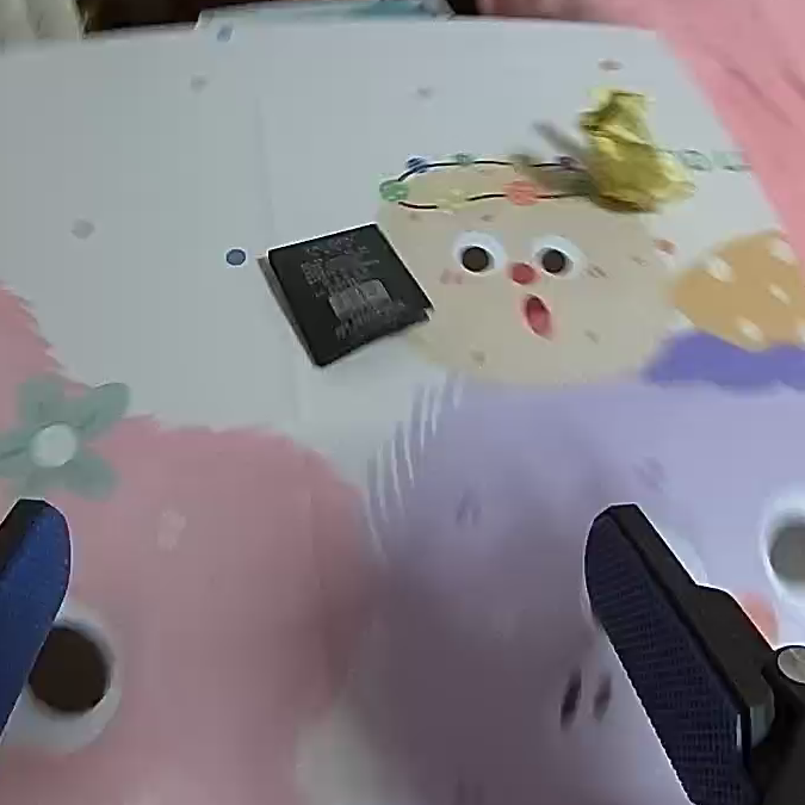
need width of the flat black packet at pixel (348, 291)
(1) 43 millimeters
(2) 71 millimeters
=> (2) 71 millimeters
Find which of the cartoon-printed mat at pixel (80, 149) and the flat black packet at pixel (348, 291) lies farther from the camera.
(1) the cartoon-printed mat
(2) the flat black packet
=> (1) the cartoon-printed mat
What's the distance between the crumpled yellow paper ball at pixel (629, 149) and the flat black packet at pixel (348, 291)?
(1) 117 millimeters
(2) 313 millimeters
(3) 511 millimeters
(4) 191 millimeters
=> (4) 191 millimeters
